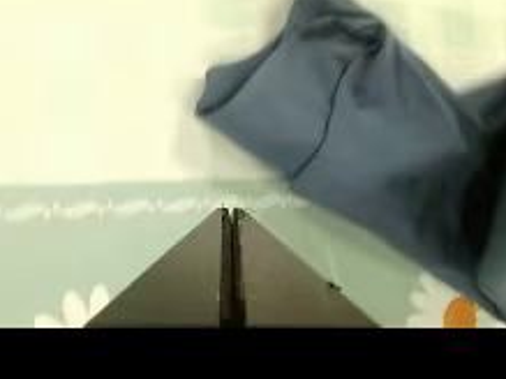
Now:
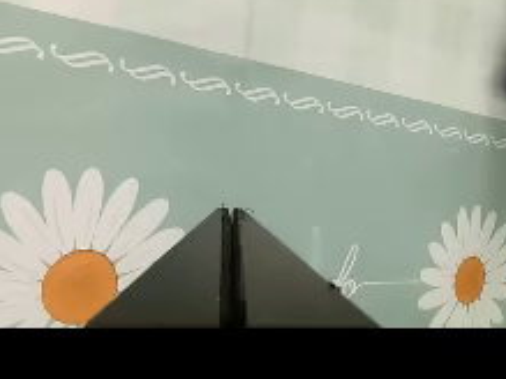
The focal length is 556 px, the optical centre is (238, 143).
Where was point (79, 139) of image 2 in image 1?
[84, 274]
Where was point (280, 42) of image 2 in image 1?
[237, 161]
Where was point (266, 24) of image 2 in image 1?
[222, 149]
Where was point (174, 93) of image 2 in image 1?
[153, 222]
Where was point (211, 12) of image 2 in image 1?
[173, 153]
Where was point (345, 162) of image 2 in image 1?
[313, 244]
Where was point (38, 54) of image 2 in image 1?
[43, 218]
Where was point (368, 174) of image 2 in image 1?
[337, 249]
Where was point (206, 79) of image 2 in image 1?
[178, 205]
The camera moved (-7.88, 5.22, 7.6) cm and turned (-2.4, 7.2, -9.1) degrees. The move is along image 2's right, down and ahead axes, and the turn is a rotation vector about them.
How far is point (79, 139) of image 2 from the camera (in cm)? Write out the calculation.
In image 1: (84, 274)
Lens distortion: small
With the camera's turn undone = (84, 274) rotated by (2.4, -7.2, 9.1) degrees = (-11, 223)
Parallax in x = -11 - 79 = -90 px
Pixels from centre = -11 - 238 = -249 px
Depth = (focal length * move right - pixels from centre * move ahead) / parallax = (556 * (-7.88) - (-249) * 7.6) / (-90) = (-4381.28 - (-1892.4)) / (-90) = -2488.88 / (-90) = 27.7 cm
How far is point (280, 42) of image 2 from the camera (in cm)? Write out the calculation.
In image 1: (237, 161)
Lens distortion: small
With the camera's turn undone = (237, 161) rotated by (2.4, -7.2, 9.1) degrees = (166, 132)
Parallax in x = 166 - 280 = -114 px
Pixels from centre = 166 - 238 = -72 px
Depth = (focal length * move right - pixels from centre * move ahead) / parallax = (556 * (-7.88) - (-72) * 7.6) / (-114) = (-4381.28 - (-547.2)) / (-114) = -3834.08 / (-114) = 33.6 cm
